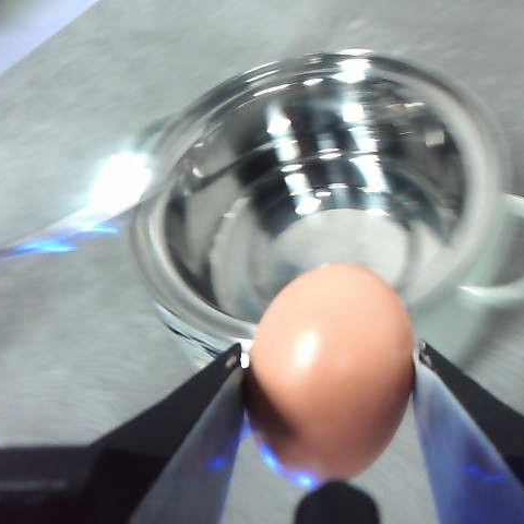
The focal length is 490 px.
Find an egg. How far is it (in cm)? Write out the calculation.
Pixel: (329, 377)
Opposite edges: (329, 264), (329, 478)
Size in pixels = 478 - 264 = 214 px
Real size: about 5.1 cm
Distance = focal length * real size / size in pixels = 490 * 5.1 / 214 = 11.7 cm
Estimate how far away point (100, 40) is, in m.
0.713
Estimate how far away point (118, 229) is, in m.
0.506
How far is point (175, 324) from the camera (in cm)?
28.8
